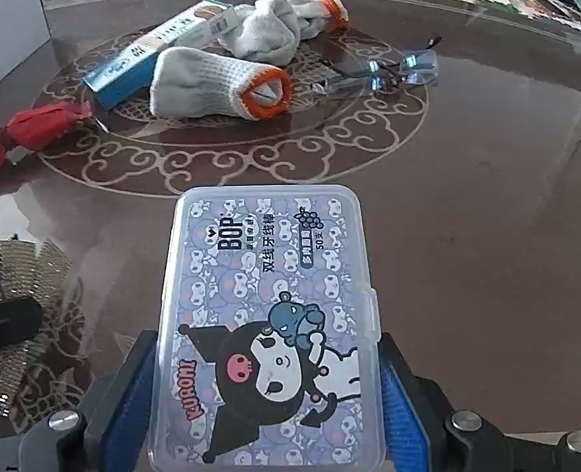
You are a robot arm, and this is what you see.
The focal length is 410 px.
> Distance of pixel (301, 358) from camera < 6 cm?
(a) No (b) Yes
(a)
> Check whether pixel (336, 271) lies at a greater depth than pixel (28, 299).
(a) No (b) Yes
(a)
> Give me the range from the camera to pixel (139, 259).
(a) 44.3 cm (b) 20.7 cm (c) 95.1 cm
(b)
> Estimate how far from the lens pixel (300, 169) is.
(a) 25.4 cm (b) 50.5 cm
(a)
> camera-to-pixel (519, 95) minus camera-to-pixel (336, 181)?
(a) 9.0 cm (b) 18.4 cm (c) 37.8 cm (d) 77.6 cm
(a)
